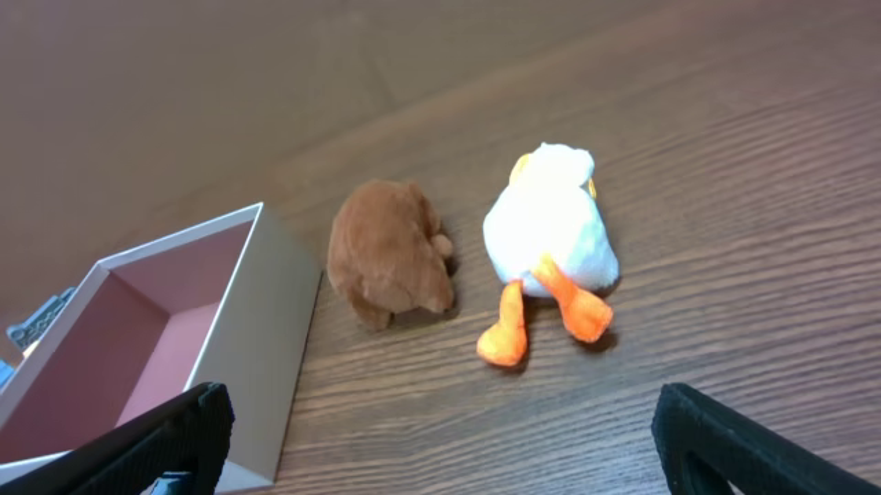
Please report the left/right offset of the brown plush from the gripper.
2.9 cm to the left
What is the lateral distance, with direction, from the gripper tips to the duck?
6.7 cm to the right
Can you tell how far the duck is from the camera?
26.7 cm
